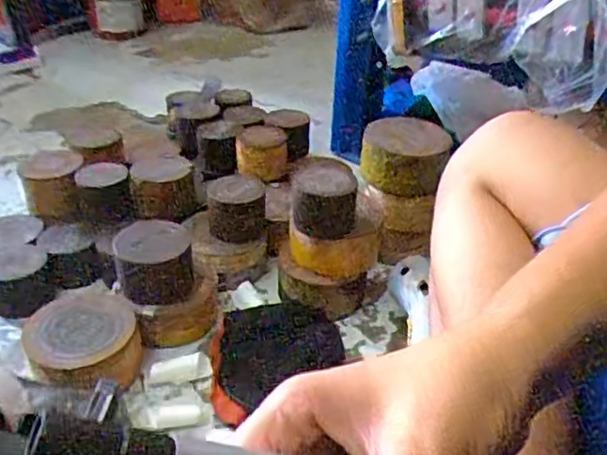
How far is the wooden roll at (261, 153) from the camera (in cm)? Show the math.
Edge pixels: (264, 125), (264, 181)
Real size ≈ 7.6 cm
Size in pixels = 181 − 125 = 56 px
Focal length ≈ 590 px
Depth = focal length × real size / size in pixels = 590 × 7.6 / 56 = 80.1 cm
